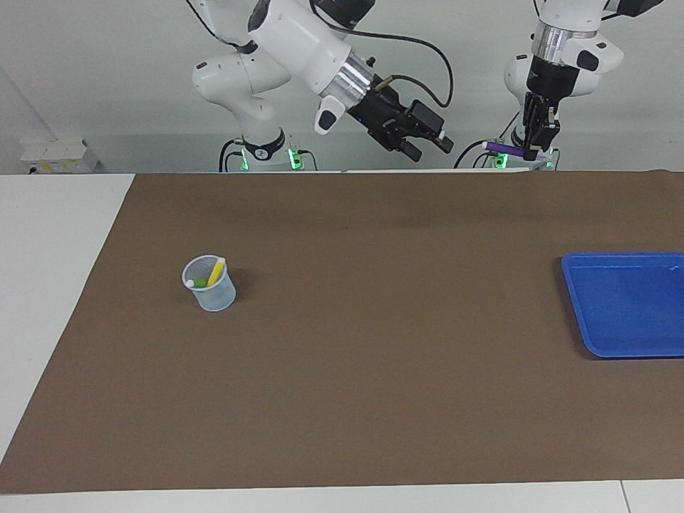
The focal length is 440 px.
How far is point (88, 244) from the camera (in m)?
1.08
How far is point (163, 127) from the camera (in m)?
1.84
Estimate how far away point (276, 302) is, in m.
1.00
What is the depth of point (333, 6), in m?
0.64
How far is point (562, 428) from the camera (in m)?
0.85
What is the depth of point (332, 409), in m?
0.86
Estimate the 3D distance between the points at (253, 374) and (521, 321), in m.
0.59
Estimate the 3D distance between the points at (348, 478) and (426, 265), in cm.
49.6
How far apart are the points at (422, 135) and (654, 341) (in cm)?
69.1
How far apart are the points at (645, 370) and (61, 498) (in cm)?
112.9
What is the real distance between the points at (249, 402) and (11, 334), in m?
0.55
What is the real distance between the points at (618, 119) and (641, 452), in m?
1.53
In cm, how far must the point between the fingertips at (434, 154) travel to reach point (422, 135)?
7.3
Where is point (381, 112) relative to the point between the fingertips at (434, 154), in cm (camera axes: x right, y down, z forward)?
-8.8, -4.1, -9.5
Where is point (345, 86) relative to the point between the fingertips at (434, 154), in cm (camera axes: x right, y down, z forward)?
-13.8, -6.7, -13.1
